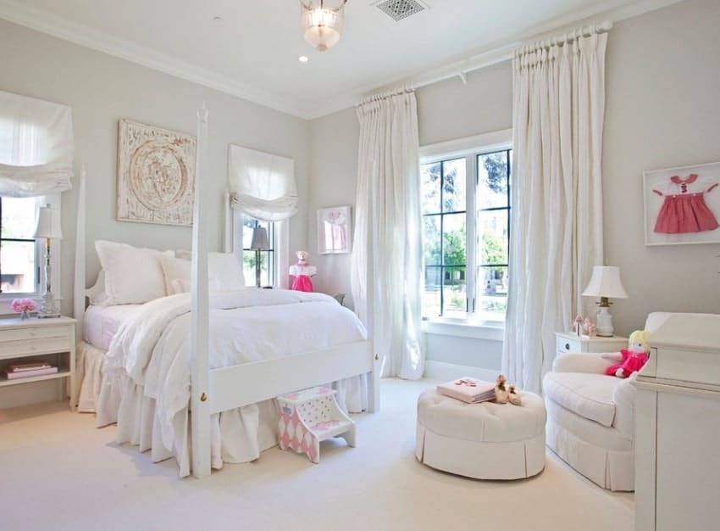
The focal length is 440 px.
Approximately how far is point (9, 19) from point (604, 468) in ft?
15.2

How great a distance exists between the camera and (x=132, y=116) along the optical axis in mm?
3783

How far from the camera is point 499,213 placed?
387 centimetres

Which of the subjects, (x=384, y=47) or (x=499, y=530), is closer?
(x=499, y=530)

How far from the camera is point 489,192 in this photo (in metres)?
3.95

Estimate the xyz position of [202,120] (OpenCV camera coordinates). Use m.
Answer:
(-0.79, -0.73, 2.24)

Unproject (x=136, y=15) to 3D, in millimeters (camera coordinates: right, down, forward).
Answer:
(-1645, -1838, 3279)

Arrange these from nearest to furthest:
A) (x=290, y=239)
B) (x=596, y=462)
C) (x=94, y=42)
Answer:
(x=596, y=462)
(x=94, y=42)
(x=290, y=239)

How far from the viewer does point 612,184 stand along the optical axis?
3.18 meters

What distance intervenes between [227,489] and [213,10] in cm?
313

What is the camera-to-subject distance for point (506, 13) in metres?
3.28

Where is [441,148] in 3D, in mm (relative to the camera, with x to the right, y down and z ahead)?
(754, -1075, 4105)

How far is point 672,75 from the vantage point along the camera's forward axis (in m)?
2.95

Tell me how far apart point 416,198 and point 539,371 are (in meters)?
1.87

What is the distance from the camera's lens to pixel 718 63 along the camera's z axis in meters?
2.79

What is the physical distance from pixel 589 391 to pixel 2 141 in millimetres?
4029

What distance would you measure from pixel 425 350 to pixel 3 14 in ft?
13.8

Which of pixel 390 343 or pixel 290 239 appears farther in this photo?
pixel 290 239

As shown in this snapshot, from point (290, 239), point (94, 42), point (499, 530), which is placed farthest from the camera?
point (290, 239)

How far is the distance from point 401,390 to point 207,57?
3.36 metres

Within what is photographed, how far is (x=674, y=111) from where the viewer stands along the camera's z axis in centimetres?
294

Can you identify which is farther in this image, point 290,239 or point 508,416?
point 290,239

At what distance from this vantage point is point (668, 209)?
2.91m
